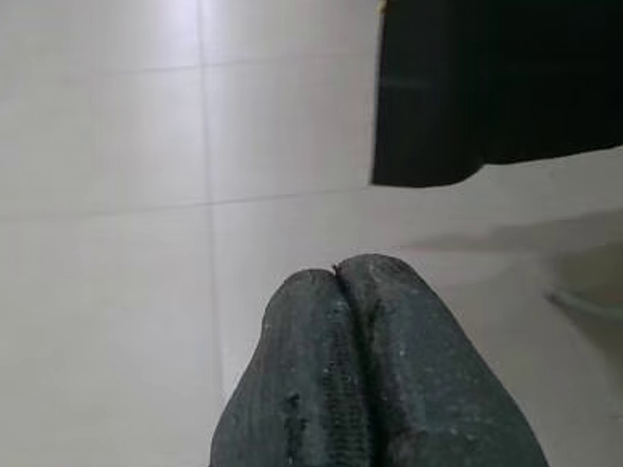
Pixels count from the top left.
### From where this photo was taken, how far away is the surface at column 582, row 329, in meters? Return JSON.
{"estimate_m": 1.014}

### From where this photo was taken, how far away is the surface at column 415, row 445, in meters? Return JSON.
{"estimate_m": 0.063}

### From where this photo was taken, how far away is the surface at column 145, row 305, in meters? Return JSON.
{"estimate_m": 1.042}

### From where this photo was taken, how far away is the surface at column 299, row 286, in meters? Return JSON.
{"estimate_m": 0.086}

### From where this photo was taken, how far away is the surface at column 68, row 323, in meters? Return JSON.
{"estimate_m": 1.015}

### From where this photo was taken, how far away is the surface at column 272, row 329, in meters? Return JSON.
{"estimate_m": 0.081}

